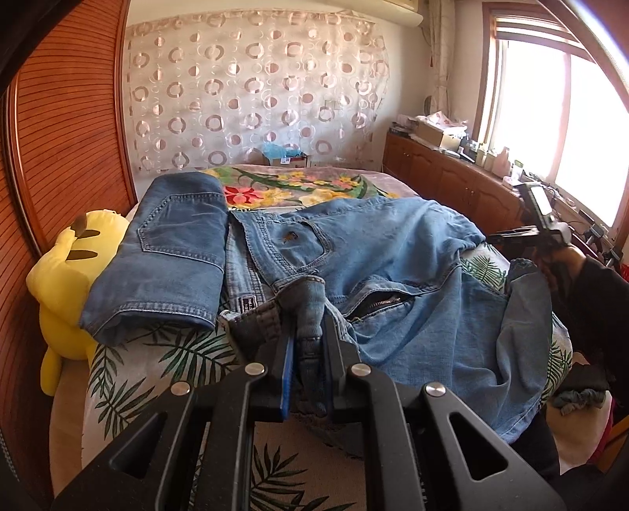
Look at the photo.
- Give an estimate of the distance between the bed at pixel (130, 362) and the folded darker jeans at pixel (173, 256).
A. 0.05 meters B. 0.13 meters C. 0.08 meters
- B. 0.13 meters
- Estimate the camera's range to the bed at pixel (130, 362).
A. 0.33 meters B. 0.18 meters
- B. 0.18 meters
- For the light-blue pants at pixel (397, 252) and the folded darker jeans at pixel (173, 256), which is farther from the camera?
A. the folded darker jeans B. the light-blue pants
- B. the light-blue pants
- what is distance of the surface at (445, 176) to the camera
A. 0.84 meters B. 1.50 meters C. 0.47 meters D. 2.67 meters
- B. 1.50 meters
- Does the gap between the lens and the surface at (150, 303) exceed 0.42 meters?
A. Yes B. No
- B. No
